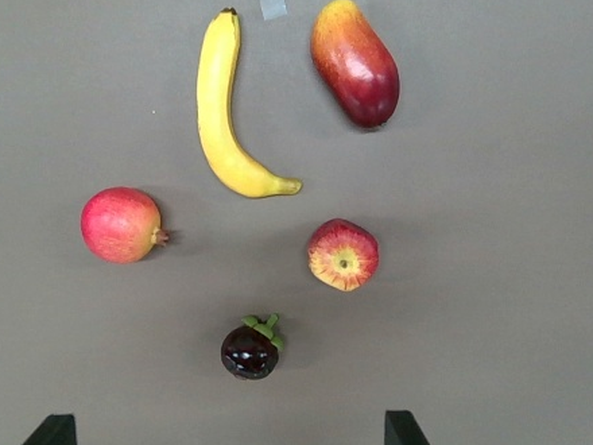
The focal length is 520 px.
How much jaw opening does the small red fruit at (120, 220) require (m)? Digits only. 0.077
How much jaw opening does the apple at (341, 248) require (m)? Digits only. 0.070
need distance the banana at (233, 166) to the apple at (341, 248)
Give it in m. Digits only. 0.137
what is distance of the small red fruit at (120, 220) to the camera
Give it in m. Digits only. 0.512
